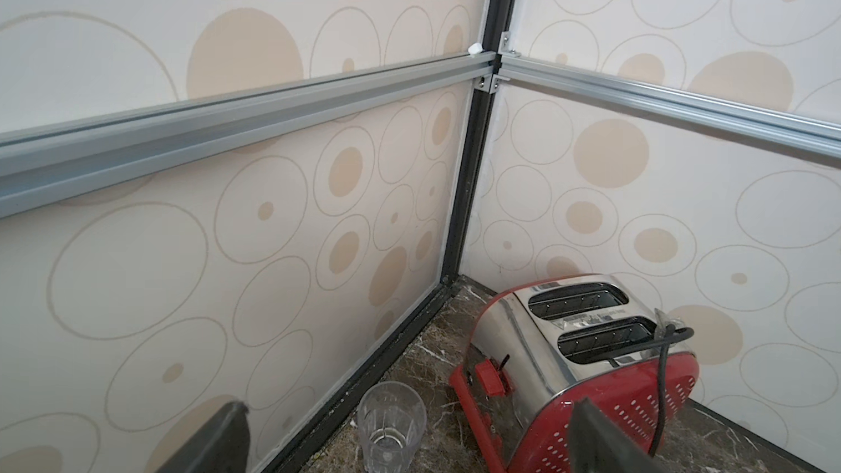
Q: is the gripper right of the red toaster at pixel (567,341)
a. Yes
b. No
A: b. No
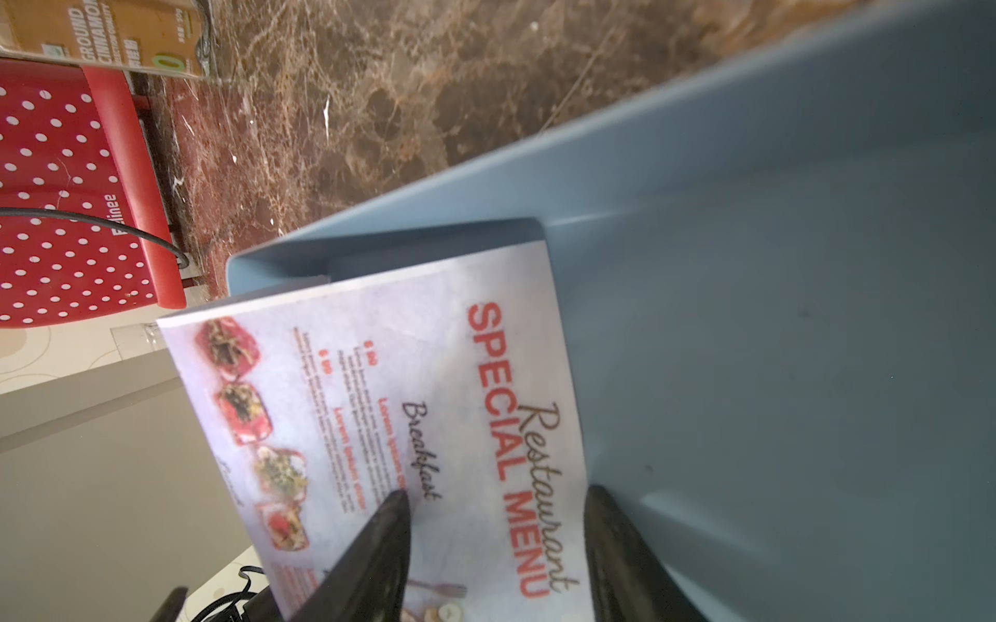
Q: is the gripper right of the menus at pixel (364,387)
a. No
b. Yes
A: b. Yes
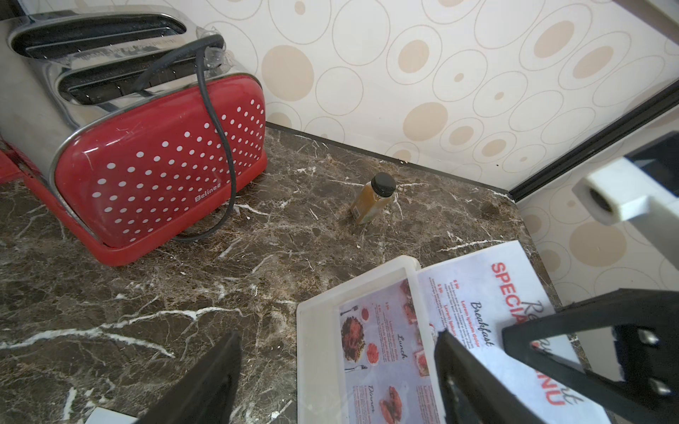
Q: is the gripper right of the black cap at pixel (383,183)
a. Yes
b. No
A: b. No
